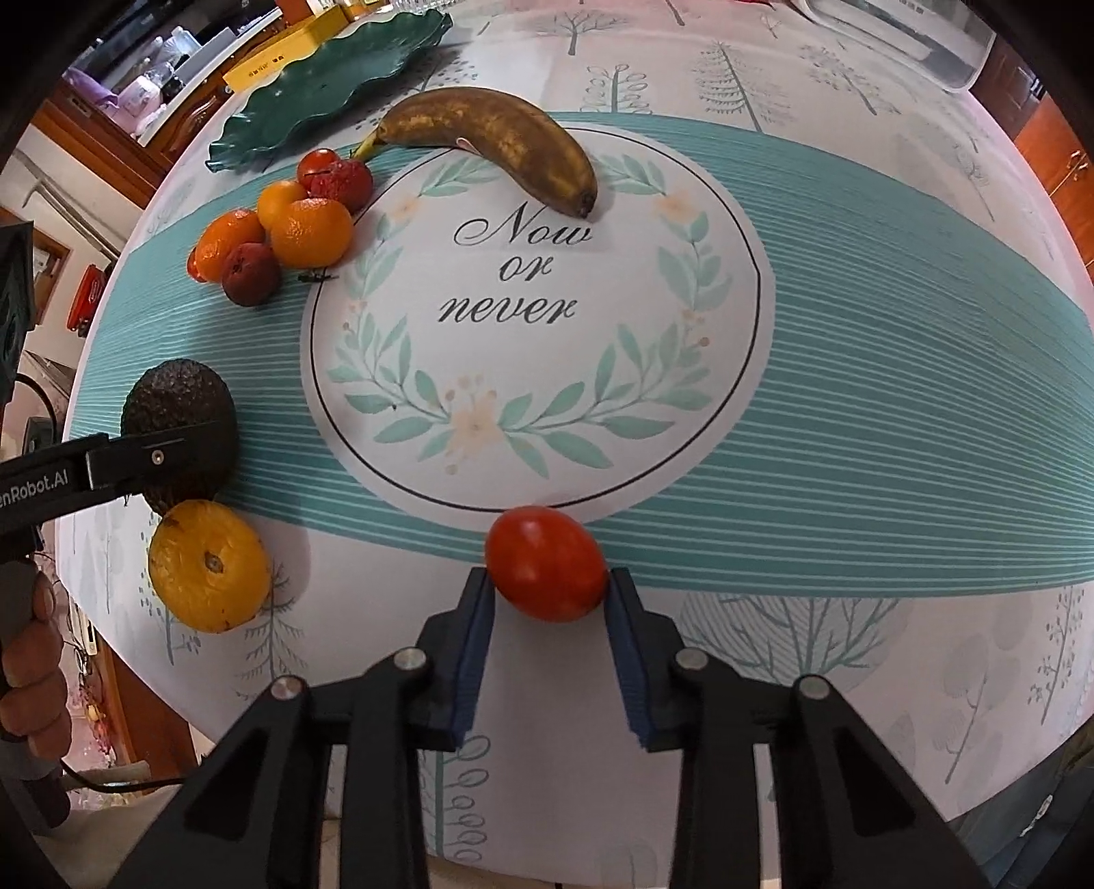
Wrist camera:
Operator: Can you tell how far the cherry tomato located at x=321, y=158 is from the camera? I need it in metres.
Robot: 0.158
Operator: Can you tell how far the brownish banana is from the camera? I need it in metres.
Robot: 0.131
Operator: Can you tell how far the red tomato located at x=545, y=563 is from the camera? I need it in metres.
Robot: 0.105
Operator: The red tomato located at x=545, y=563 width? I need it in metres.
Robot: 0.036
